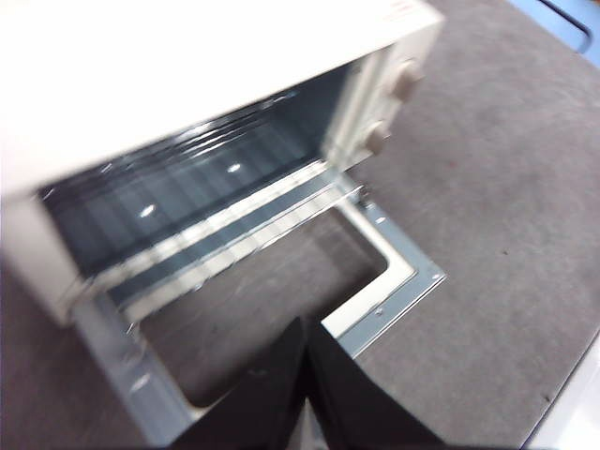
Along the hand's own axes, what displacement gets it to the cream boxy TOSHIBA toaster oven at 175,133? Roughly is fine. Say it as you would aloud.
Left seven centimetres, then up four centimetres, then forward fourteen centimetres.
